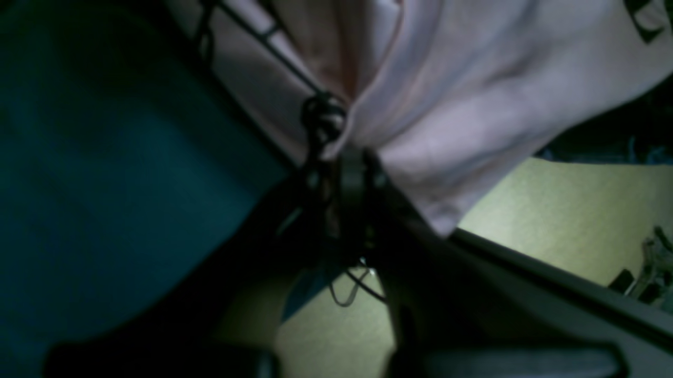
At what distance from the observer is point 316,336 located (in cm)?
103.9

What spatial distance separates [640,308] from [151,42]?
0.249 m

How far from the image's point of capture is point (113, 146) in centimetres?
10.9

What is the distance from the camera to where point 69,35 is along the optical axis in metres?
0.099

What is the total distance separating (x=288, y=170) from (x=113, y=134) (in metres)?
0.068

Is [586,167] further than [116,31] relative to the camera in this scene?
Yes

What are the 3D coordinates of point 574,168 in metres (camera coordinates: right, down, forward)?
(1.032, -0.104, 1.256)

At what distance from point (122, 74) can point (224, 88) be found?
0.118ft

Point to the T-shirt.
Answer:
(472,105)

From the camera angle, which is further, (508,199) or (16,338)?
(508,199)

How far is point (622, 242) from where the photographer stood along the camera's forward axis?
1429 mm

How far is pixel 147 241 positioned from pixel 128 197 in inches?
0.77

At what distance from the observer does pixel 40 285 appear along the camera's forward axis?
11.1 cm

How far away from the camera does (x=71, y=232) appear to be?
0.111 m

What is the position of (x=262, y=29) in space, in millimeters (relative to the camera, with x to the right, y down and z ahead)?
(-29, -60, 104)

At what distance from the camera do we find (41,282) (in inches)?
4.37

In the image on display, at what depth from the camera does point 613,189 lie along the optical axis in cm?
134.6

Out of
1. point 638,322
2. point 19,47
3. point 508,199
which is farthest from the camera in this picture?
point 508,199
